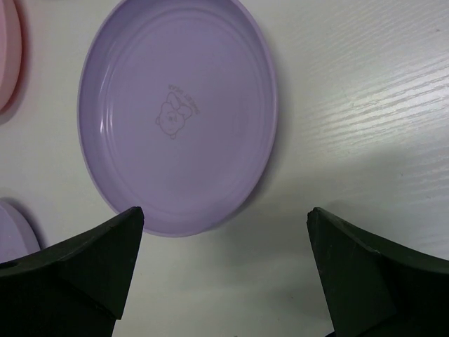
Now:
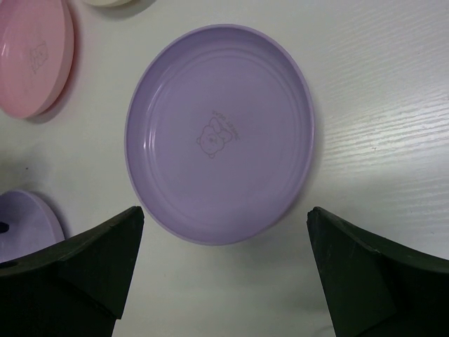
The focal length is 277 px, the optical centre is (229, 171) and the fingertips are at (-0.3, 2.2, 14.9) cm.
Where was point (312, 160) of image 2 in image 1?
[277, 134]
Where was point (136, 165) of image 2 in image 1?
[93, 152]
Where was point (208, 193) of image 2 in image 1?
[171, 178]
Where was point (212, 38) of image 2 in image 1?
out of view
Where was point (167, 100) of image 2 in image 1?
[120, 76]
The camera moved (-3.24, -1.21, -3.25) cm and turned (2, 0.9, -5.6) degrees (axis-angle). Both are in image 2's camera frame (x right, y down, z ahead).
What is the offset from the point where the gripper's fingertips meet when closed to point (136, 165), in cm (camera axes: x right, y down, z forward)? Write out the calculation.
Match in image 1: (93, 152)
Lens distortion: small
Without the rotation = (93, 152) rotated by (-2, -0.9, 5.6) degrees = (90, 148)
Parallax in x = 90 - 136 = -46 px
Pixels from centre = 90 - 229 = -139 px
Depth = (focal length * move right - pixels from centre * move ahead) / parallax = (277 * (-3.24) - (-139) * (-3.25)) / (-46) = (-897.48 - 451.75) / (-46) = -1349.23 / (-46) = 29.3 cm
Right of the camera = (x - centre x) * depth / focal length = (136 - 229) * 29.3 / 277 = -9.8 cm
Down from the camera = (y - centre y) * depth / focal length = (165 - 171) * 29.3 / 277 = -0.6 cm
Offset = (right, down, depth) - fingertips = (-9.8, -0.6, 29.3) - (-0.3, 2.2, 14.9) = (-9.5, -2.8, 14.4) cm
Between the fingers? no
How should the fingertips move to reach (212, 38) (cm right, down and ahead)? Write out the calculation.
Match in image 1: out of view, so can't triangulate
Depth: about 25.6 cm
Right of the camera: about -1.6 cm
Down from the camera: about -12.5 cm
Offset = (right, down, depth) - fingertips = (-1.6, -12.5, 25.6) - (-0.3, 2.2, 14.9) = (-1.3, -14.7, 10.7) cm
Between the fingers? no
